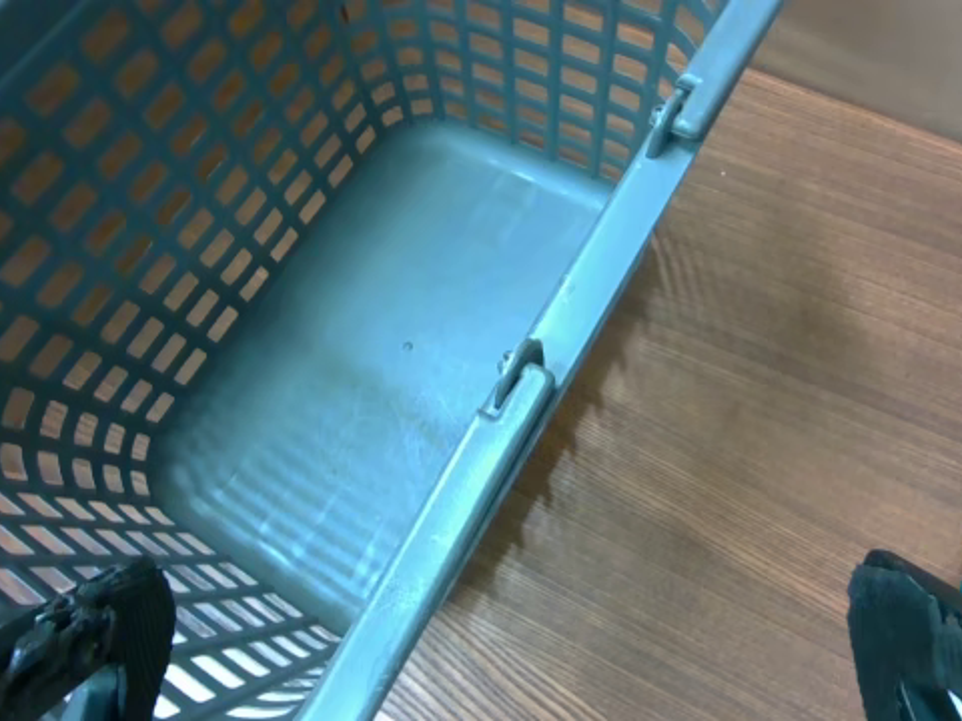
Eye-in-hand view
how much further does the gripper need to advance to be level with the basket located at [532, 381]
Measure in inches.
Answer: Roughly 3.9 inches
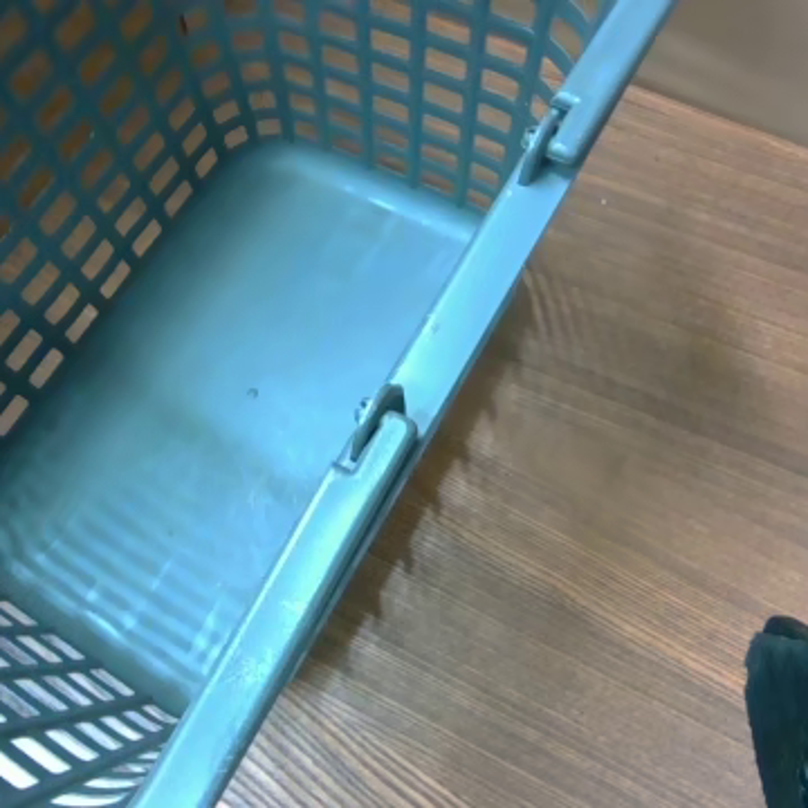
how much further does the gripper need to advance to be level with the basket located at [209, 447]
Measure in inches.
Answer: Roughly 12.7 inches
